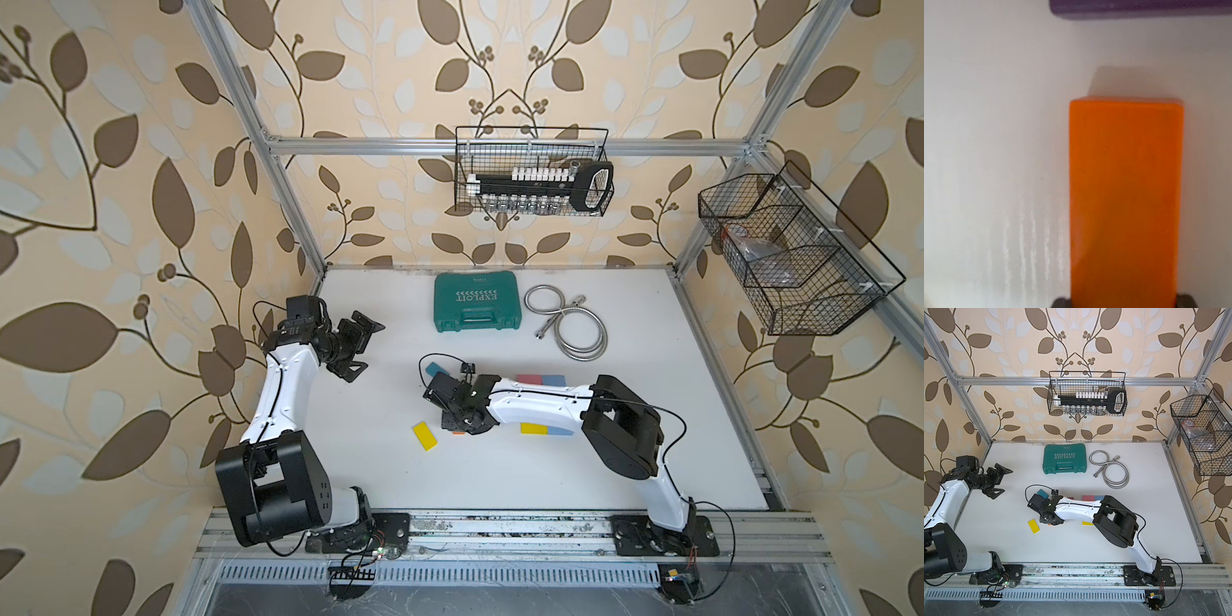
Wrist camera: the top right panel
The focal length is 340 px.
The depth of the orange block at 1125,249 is 85 mm.
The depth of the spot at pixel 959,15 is 102 mm.
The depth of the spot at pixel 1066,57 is 95 mm.
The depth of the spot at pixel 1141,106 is 77 mm.
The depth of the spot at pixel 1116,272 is 86 mm.
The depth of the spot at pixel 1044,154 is 103 mm.
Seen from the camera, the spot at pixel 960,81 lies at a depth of 106 mm.
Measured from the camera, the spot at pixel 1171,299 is 84 mm away.
